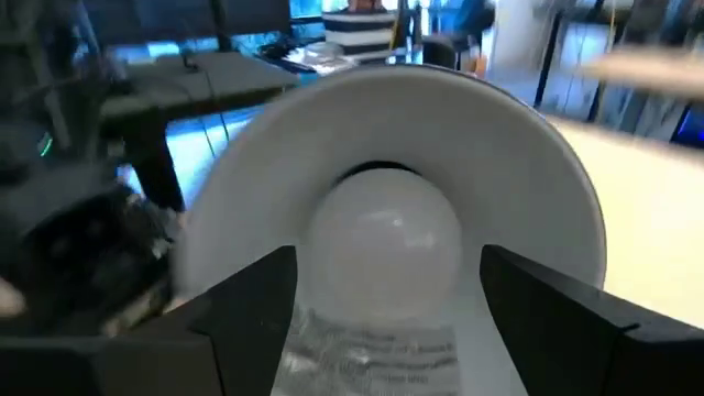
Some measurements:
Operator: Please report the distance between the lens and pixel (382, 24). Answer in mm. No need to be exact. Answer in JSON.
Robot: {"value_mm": 2291}
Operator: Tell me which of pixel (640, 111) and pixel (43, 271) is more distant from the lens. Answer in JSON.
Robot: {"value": "pixel (640, 111)"}
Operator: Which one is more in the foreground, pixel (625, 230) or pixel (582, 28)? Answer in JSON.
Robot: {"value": "pixel (625, 230)"}
